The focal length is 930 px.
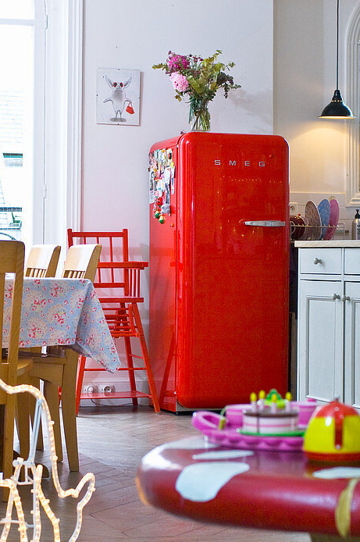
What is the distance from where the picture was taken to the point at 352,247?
420 cm

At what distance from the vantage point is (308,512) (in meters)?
1.04

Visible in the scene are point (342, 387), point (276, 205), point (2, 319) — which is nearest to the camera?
point (2, 319)

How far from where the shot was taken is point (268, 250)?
5.16 m

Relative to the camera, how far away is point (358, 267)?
163 inches

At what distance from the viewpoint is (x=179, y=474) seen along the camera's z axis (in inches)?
45.2

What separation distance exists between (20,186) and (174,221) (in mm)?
1157

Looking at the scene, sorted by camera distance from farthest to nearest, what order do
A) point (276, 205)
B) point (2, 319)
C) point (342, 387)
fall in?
point (276, 205)
point (342, 387)
point (2, 319)

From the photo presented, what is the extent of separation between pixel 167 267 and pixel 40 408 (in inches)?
114

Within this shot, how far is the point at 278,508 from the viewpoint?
1057 mm

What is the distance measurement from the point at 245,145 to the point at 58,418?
206cm

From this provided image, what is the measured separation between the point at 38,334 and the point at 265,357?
205cm

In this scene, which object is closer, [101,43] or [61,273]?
[61,273]

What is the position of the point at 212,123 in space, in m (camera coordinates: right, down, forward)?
(0.20, -0.92, 5.82)

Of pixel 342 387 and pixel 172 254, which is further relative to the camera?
pixel 172 254

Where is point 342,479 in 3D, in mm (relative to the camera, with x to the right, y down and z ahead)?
(186, 238, 1072)

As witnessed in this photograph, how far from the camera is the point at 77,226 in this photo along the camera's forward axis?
566 cm

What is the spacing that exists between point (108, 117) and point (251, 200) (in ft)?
3.74

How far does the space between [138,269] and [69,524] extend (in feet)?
8.62

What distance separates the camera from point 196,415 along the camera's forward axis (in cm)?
138

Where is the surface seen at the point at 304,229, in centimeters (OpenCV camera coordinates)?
(75, -25, 561)

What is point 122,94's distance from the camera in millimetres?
5707
